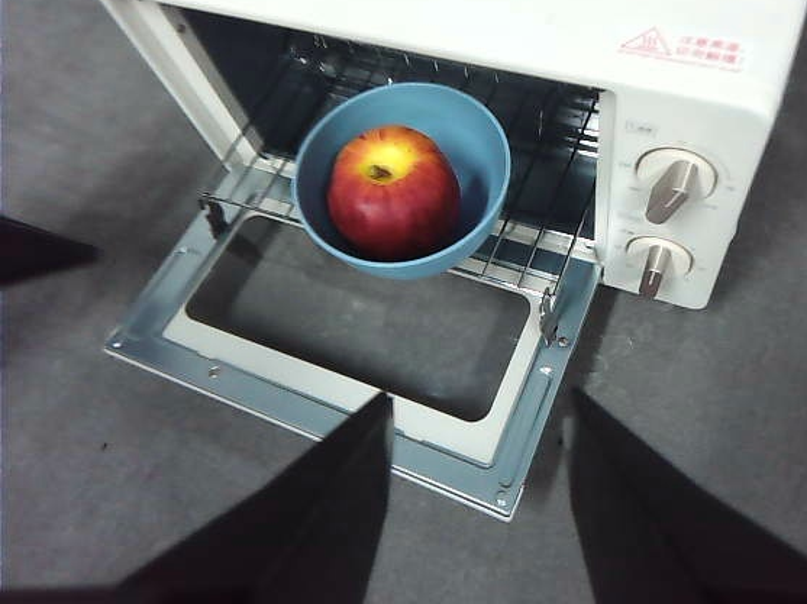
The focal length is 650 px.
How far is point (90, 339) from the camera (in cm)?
48.1
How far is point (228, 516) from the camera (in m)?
0.080
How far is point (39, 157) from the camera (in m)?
0.586
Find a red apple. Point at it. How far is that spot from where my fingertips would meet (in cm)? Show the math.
Where the fingertips would meet: pixel (480, 411), depth ≈ 12.3 cm
Red apple: pixel (391, 191), depth ≈ 33.4 cm
Ahead = object depth − fingertip depth = 33.4 − 12.3 = 21.1 cm
Right of the fingertips ≈ -4.4 cm
Down from the fingertips ≈ -6.2 cm
Straight-line distance = √(ahead² + right² + down²) = √(21.1² + (-4.4)² + (-6.2)²) = 22.4 cm
